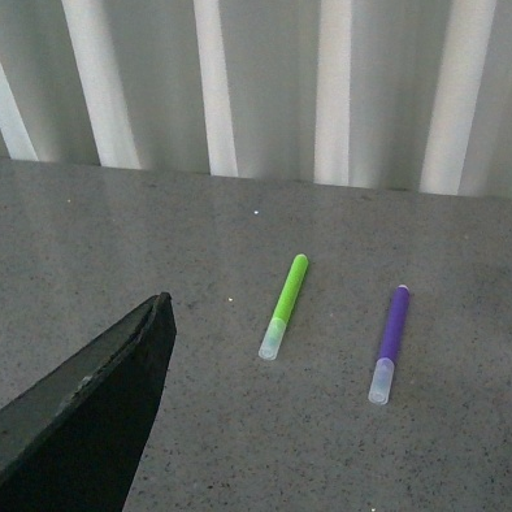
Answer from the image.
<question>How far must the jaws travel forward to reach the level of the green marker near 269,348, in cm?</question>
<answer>24.5 cm.</answer>
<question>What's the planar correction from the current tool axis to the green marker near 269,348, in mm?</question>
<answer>61 mm to the left and 255 mm down.</answer>
